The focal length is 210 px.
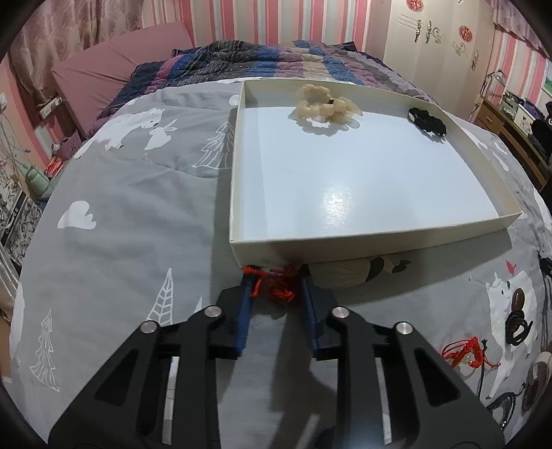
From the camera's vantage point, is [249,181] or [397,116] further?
[397,116]

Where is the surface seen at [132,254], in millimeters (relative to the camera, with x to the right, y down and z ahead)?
(-106, 25, 130)

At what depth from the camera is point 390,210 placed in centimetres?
15.9

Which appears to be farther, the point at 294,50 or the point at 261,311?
the point at 294,50

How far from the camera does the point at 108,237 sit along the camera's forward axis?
0.448 feet

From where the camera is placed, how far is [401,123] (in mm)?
251

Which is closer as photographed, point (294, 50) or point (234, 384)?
point (234, 384)

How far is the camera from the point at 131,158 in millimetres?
195

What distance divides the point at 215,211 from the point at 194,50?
214.0 cm

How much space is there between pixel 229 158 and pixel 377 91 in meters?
0.245

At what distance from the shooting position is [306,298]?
3.61 inches

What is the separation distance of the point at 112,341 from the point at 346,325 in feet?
0.468

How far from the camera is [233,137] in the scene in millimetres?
209

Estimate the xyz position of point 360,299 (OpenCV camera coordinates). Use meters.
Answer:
(0.052, 0.049, 0.118)

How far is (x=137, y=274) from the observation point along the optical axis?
122mm

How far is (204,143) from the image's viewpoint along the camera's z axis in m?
0.204

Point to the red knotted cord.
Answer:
(278,289)

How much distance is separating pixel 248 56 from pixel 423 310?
1.648 metres
